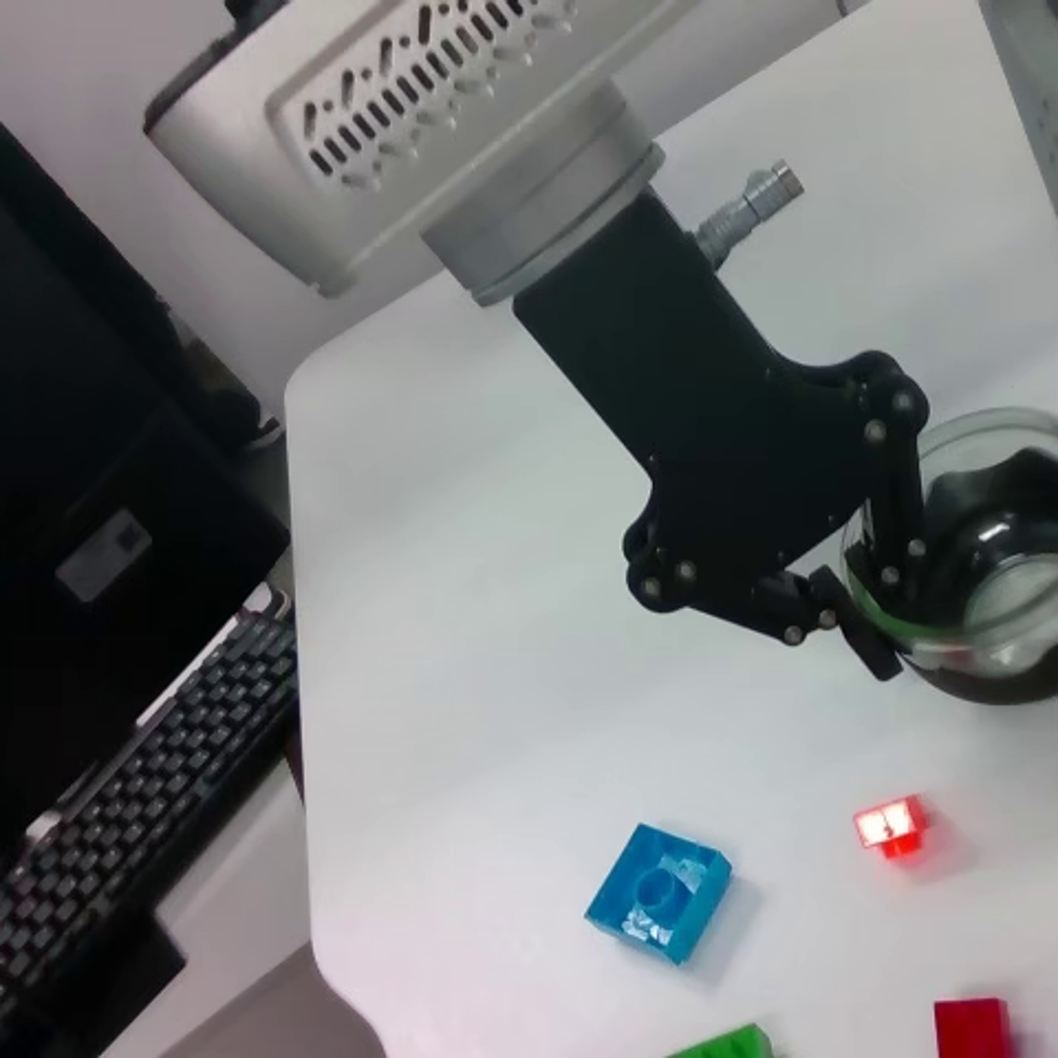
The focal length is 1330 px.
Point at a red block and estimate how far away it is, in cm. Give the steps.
Position in the image: (973, 1026)
Endpoints: (937, 1028), (1008, 1028)
Size in the image = 1008 - 937 = 71 px
Real size ≈ 1.6 cm
Depth = focal length · real size / size in the image = 1330 · 1.6 / 71 = 30.0 cm
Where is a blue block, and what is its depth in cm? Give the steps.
Position in the image: (664, 887)
Endpoints: (633, 943), (687, 842)
Size in the image = √((687 - 633)² + (943 - 842)²) = 115 px
Real size ≈ 3.1 cm
Depth = focal length · real size / size in the image = 1330 · 3.1 / 115 = 35.9 cm
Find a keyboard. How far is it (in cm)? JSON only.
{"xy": [195, 761], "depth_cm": 82.3}
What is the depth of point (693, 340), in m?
0.265
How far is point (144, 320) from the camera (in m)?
0.732
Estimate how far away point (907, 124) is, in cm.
60.0
